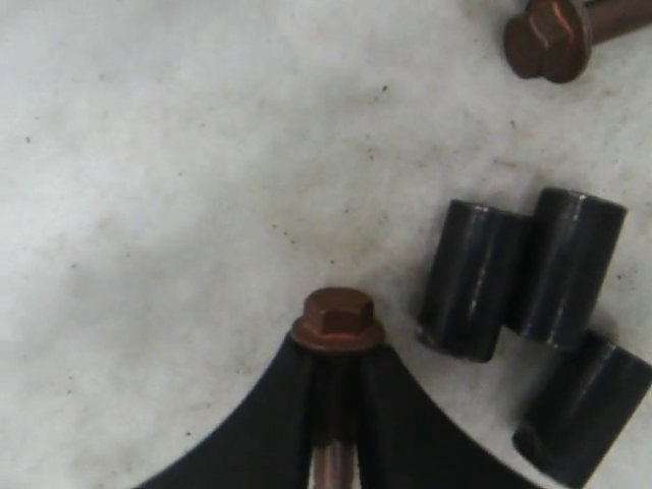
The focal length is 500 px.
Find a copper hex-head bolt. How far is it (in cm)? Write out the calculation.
Position in the image: (338, 323)
Edge pixels: (297, 320), (376, 320)
Size in the image = 376 - 297 = 79 px
True size ≈ 1.8 cm
Distance from the camera = focal length * true size / size in the image = 500 * 1.8 / 79 = 11.4 cm
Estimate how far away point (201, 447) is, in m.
0.070
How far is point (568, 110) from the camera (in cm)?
11.5
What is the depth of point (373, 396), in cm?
8.6
